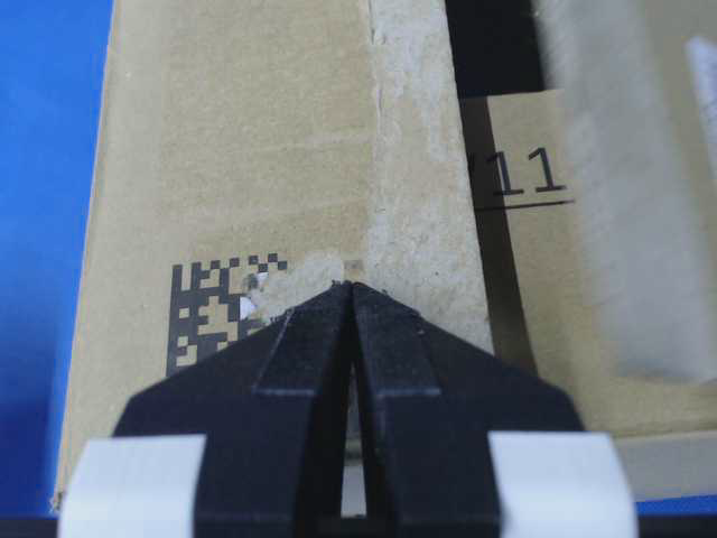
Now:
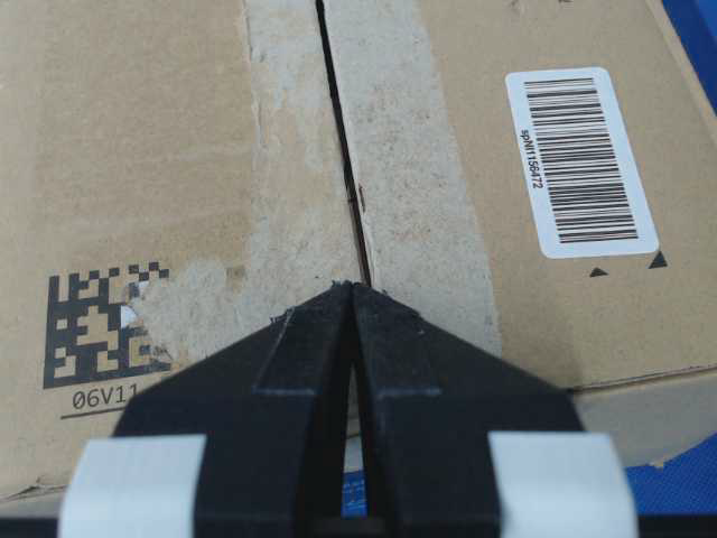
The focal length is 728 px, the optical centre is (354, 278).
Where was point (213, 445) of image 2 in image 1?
on the gripper
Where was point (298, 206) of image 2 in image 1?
[420, 202]
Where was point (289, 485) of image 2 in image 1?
on the gripper
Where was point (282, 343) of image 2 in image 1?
on the gripper
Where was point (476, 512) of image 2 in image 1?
on the gripper
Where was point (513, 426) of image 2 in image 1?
on the gripper
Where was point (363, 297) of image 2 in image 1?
on the gripper
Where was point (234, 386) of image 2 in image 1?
on the gripper
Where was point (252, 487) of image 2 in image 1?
on the gripper
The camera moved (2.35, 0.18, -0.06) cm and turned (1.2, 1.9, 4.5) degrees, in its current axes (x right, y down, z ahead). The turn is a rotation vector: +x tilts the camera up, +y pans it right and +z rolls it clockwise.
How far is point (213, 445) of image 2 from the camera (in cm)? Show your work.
Same point in image 1: it moves with the camera, so can't triangulate
Estimated depth: about 8.4 cm
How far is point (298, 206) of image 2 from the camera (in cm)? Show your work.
Same point in image 1: (420, 202)
Lens distortion: small
With the camera's turn undone = (420, 202) rotated by (-1.2, -1.9, -4.5) degrees = (390, 214)
Disparity in x = 390 - 298 = 92 px
Pixels from centre = 390 - 354 = 36 px
Depth = (focal length * move right - pixels from centre * move ahead) / disparity = (728 * 2.35 - 36 * (-0.06)) / 92 = (1710.8 - (-2.16)) / 92 = 1712.96 / 92 = 18.6 cm
